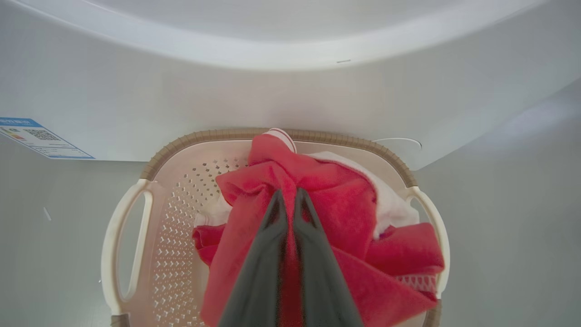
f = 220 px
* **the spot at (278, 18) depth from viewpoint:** 16.6 centimetres
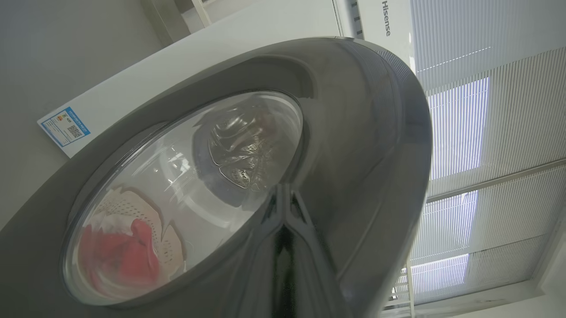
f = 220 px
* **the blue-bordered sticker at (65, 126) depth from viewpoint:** 46.7 centimetres
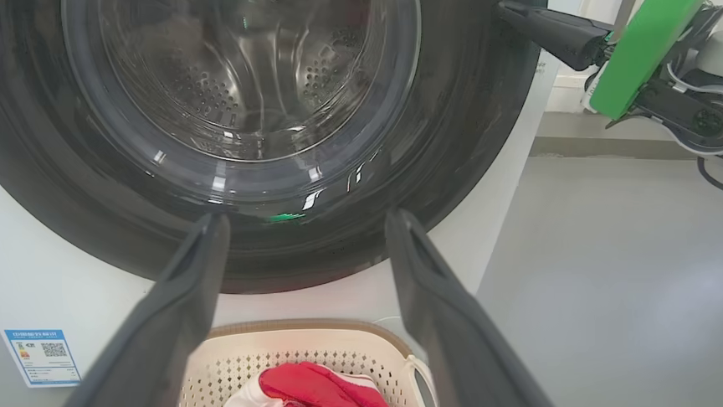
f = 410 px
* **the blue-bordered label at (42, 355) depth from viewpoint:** 47.2 centimetres
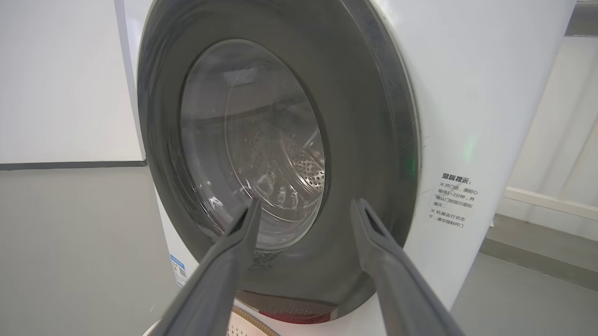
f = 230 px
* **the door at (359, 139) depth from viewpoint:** 20.0 centimetres
